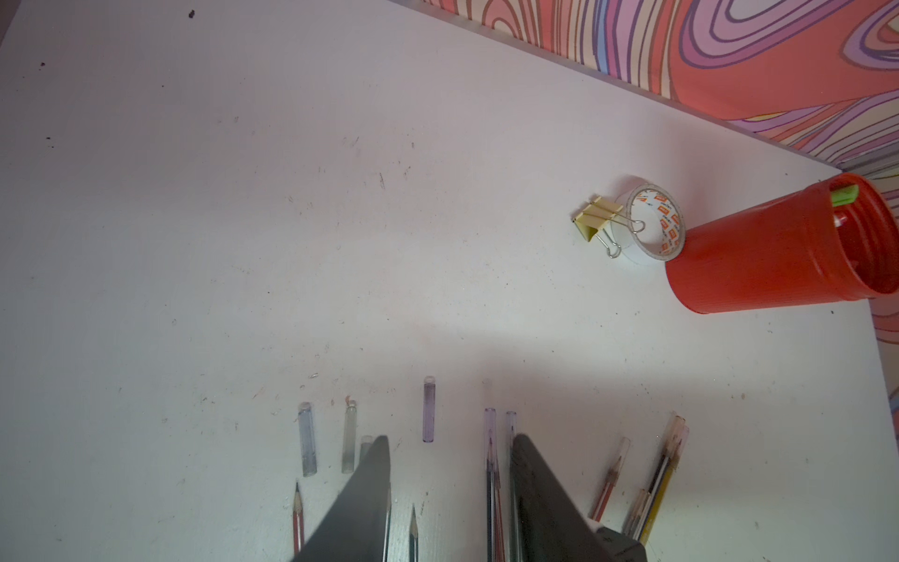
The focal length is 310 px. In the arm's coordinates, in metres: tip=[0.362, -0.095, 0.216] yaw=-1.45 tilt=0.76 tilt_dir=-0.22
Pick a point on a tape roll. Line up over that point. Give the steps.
Tape roll: pixel (651, 207)
Going straight down, the gripper lands at: (382, 390)
Error right in the image ≈ 0.340 m
Error up in the image ≈ 0.209 m
Image right, in the arm's axes = (cos(yaw), sin(yaw)) = (cos(-1.45), sin(-1.45)) = (0.121, -0.993)
Image up, in the arm's axes = (-sin(yaw), cos(yaw)) = (0.993, 0.121)
Move = error right · image right + error up · image up = 0.340 · (0.121, -0.993) + 0.209 · (0.993, 0.121) = (0.249, -0.312) m
Target = tip + move = (0.362, -0.095) + (0.249, -0.312) = (0.611, -0.407) m
Length of the move = √(0.249² + (-0.312)²) = 0.399 m
Lined up to begin with (within 0.02 m)? 0.399 ≥ 0.02, so no
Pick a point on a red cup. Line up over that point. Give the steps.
Red cup: pixel (772, 256)
Going straight down, the gripper lands at: (382, 390)
Error right in the image ≈ 0.352 m
Error up in the image ≈ 0.115 m
Image right, in the arm's axes = (cos(yaw), sin(yaw)) = (cos(-1.45), sin(-1.45)) = (0.121, -0.993)
Image up, in the arm's axes = (-sin(yaw), cos(yaw)) = (0.993, 0.121)
Move = error right · image right + error up · image up = 0.352 · (0.121, -0.993) + 0.115 · (0.993, 0.121) = (0.157, -0.336) m
Target = tip + move = (0.362, -0.095) + (0.157, -0.336) = (0.519, -0.431) m
Length of the move = √(0.157² + (-0.336)²) = 0.371 m
Lined up to begin with (within 0.02 m)? 0.371 ≥ 0.02, so no
